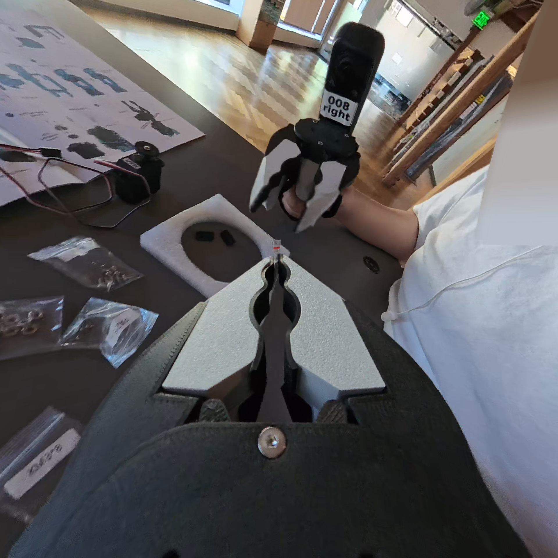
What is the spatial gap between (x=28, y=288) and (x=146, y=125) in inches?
10.38

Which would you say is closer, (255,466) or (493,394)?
(255,466)

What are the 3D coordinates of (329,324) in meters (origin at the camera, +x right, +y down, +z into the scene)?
(0.018, 0.016, 0.085)

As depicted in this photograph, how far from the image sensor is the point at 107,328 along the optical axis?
167 mm

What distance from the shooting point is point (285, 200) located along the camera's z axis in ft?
1.03

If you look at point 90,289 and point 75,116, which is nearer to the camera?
point 90,289

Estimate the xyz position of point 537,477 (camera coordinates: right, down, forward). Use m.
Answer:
(0.171, 0.131, 0.155)

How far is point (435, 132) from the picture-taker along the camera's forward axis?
3.43 metres

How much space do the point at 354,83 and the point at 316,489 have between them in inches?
11.66

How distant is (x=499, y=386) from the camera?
7.11 inches

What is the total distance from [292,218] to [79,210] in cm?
23.4

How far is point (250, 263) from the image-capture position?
27.2 cm

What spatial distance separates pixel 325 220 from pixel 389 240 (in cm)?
11.9

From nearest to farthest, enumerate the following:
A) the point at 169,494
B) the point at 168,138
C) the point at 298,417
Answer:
the point at 169,494 < the point at 298,417 < the point at 168,138

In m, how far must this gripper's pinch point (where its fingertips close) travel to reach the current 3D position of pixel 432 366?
0.20

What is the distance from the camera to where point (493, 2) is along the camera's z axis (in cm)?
470.2

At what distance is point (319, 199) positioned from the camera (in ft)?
0.70

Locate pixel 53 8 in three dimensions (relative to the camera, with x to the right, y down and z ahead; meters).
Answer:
(-0.351, -0.421, 0.365)

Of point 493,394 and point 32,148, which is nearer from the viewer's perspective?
point 493,394

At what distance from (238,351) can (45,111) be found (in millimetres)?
358

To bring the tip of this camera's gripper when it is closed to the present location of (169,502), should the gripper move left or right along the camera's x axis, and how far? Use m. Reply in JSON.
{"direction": "left", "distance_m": 0.019}

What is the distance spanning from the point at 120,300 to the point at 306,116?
4537 millimetres

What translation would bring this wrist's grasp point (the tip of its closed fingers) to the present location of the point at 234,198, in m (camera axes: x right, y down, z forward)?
(-0.061, -0.098, 0.171)

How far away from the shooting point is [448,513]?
41 millimetres

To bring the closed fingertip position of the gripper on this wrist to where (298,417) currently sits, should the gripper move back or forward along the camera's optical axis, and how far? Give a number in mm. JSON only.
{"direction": "forward", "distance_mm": 49}

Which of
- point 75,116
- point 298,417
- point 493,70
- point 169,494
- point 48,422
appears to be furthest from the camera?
point 493,70

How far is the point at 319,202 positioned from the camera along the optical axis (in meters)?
0.21
